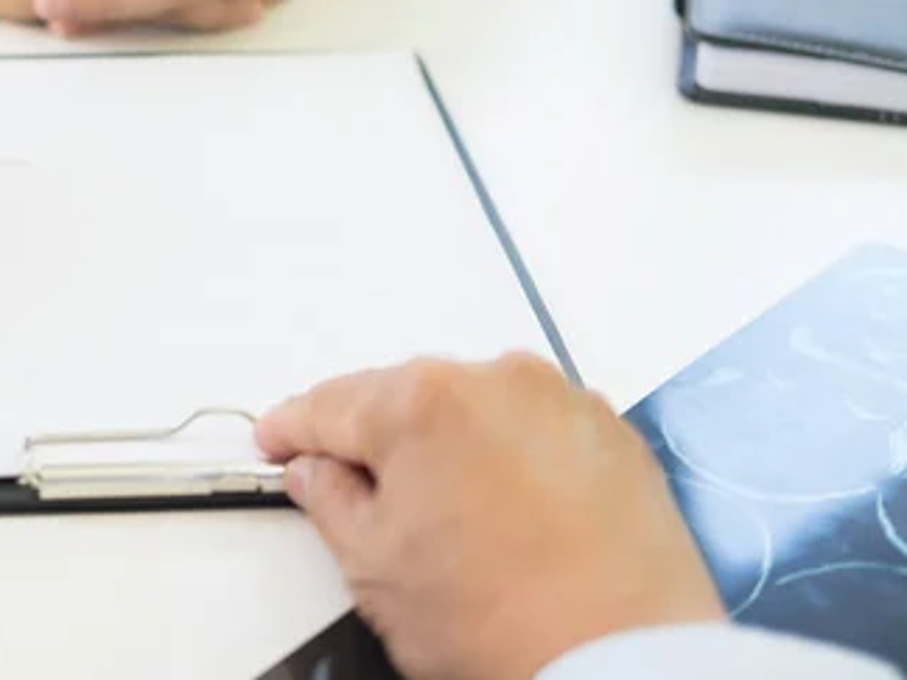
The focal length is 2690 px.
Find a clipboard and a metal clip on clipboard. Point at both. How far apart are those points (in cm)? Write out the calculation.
Clipboard: pixel (62, 451), depth ≈ 86.2 cm
Metal clip on clipboard: pixel (141, 471), depth ≈ 85.5 cm
Difference across the image ≈ 2.6 cm
Depth difference = 86.2 - 85.5 = 0.7 cm
Straight-line distance = sqrt(difference across the image^2 + depth difference^2) = sqrt(2.6^2 + 0.7^2) = 2.7 cm
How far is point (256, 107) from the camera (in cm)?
104.9
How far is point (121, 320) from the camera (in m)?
0.92
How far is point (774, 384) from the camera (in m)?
0.91
